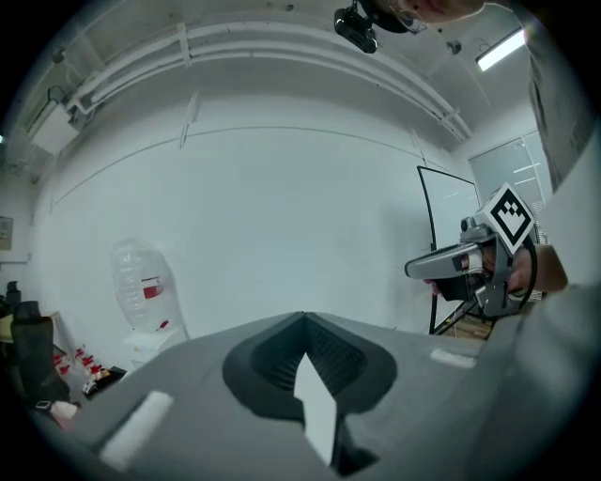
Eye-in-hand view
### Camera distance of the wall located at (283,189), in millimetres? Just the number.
859

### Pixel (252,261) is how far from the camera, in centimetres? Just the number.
78.9

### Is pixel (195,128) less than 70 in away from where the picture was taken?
yep

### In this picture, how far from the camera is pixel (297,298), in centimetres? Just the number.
82.9

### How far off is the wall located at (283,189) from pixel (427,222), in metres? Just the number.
1.454

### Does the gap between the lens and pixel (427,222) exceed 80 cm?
yep

